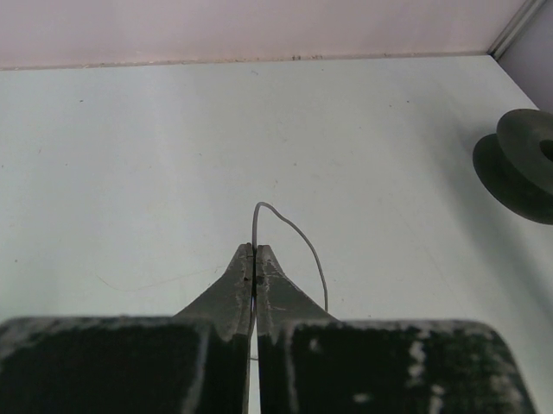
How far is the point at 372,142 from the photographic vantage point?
637mm

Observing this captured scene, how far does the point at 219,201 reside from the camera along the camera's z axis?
0.513 meters

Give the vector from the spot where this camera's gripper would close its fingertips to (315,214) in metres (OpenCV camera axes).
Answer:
(0.064, -0.009, 0.384)

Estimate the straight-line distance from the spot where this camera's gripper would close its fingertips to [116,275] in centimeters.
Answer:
33.9

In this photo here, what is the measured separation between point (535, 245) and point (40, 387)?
0.696 metres

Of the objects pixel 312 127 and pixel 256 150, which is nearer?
pixel 256 150

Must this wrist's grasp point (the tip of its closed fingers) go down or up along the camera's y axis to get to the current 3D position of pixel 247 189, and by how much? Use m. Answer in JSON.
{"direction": "up", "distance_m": 0.045}

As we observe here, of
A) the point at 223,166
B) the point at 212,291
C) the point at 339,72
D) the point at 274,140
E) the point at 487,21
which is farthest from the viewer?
the point at 487,21

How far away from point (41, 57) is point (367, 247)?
59.1 centimetres

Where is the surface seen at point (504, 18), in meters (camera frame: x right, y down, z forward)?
(0.502, -0.417, 0.835)

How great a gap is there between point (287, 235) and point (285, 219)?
2.4cm

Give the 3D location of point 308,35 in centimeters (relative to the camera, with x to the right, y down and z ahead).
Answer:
(6.0, -32.7, 71.0)

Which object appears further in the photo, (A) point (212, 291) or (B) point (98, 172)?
(B) point (98, 172)

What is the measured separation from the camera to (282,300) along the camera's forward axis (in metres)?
0.089

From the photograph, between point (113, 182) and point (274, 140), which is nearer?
point (113, 182)

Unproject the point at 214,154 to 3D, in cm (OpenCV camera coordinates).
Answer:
(-9.3, -7.9, 55.5)

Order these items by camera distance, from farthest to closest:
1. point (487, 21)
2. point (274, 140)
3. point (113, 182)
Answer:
point (487, 21)
point (274, 140)
point (113, 182)

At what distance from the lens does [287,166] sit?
57.3 centimetres

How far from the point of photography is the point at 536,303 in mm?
527

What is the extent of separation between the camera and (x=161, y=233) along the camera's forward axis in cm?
46.9

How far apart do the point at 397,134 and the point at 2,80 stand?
2.126ft

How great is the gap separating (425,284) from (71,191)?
0.488 m

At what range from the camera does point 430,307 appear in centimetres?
49.1

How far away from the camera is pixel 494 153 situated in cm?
64.7

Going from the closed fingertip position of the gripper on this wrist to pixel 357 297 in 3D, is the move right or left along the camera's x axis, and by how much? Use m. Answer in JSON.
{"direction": "right", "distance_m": 0.111}

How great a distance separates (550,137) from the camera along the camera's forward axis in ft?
2.066

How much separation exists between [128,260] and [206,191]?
0.139 meters
